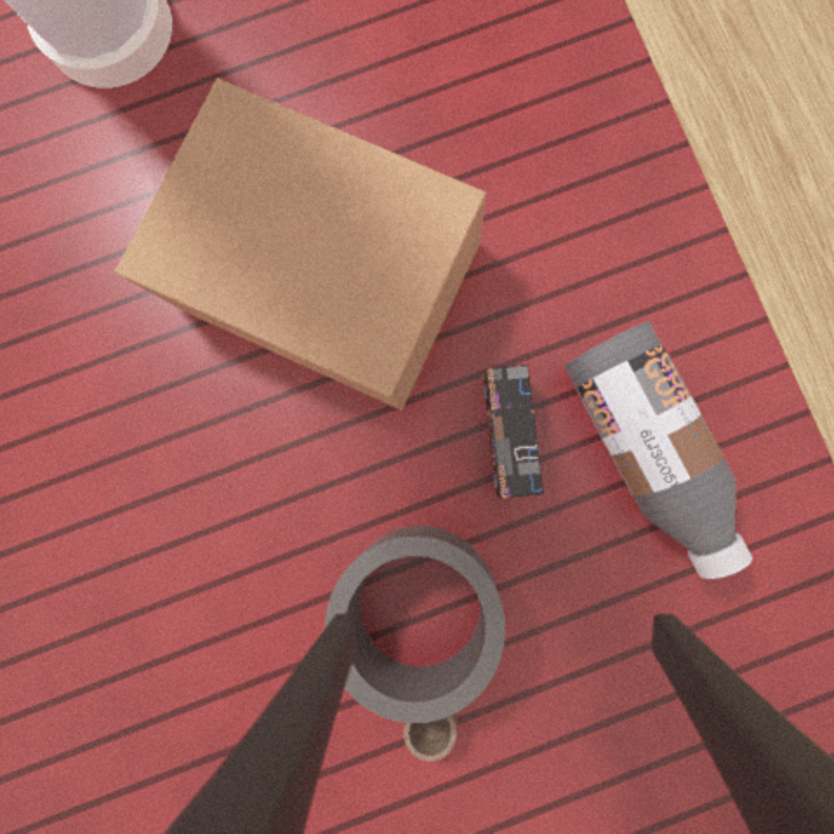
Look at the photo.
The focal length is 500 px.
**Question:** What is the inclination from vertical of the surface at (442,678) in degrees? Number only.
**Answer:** 0

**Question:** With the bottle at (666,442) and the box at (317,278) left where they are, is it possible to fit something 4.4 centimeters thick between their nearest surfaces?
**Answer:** Yes.

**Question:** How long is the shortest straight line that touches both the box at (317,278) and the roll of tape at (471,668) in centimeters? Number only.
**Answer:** 7.5

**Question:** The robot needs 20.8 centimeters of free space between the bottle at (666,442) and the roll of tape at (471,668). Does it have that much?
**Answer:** No.

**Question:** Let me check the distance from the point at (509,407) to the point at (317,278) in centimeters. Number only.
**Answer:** 13.0

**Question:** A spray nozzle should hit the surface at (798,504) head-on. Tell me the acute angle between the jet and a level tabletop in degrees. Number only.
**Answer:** 90

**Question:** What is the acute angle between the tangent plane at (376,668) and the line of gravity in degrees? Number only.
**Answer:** 0

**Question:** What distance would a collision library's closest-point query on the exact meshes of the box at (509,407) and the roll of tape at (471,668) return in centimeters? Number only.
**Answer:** 3.5

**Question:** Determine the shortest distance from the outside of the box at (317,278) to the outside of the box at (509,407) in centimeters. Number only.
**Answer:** 3.9

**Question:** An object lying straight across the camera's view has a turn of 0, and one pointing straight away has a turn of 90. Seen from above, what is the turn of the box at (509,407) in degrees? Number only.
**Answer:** 84

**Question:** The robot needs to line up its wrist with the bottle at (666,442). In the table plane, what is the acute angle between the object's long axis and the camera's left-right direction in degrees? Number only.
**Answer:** 64

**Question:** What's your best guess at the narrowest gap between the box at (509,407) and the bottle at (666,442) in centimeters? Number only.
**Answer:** 2.3

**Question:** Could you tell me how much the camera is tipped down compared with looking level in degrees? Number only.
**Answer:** 83

